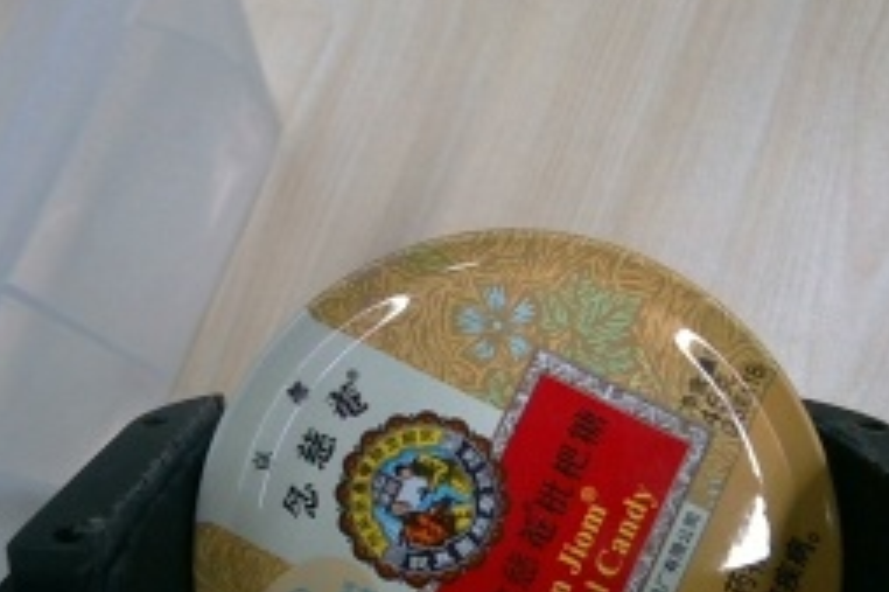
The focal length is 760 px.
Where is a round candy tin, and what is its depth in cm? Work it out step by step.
Pixel: (519, 544)
Edge pixels: (201, 521), (834, 521)
Apparent size = 834 - 201 = 633 px
True size ≈ 6.7 cm
Distance from the camera = focal length · true size / apparent size = 760 · 6.7 / 633 = 8.0 cm
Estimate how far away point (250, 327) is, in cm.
20.0
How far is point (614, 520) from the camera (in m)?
0.078
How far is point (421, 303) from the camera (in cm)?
8.0
